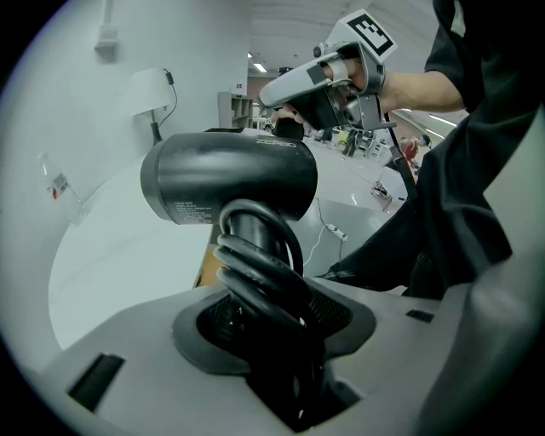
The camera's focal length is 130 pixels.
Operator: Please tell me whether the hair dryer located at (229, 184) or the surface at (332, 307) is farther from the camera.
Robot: hair dryer located at (229, 184)
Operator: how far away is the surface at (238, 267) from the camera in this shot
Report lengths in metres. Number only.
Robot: 0.078
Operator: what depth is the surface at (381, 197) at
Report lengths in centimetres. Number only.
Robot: 185.6
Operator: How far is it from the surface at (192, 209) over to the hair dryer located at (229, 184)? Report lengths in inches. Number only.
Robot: 1.5
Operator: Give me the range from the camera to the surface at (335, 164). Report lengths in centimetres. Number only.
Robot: 247.5
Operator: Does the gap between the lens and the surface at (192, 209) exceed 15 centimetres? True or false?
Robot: False.
